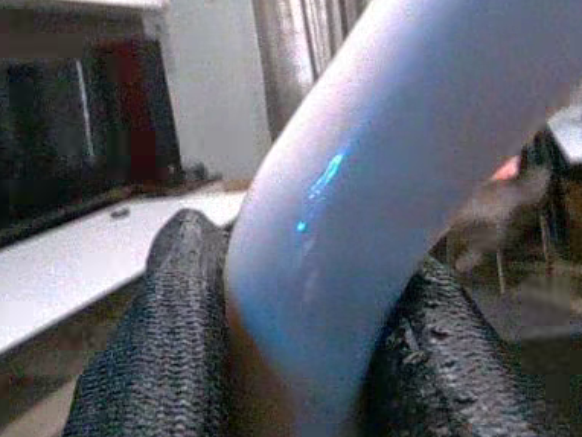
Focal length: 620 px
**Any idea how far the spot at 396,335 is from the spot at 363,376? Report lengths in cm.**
0.7 cm

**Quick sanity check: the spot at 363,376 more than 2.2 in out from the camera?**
yep

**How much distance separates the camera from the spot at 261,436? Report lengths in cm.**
7.6 cm

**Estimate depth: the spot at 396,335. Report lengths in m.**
0.071 m

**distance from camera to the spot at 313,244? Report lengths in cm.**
7.0 cm

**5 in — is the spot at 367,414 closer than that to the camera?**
yep

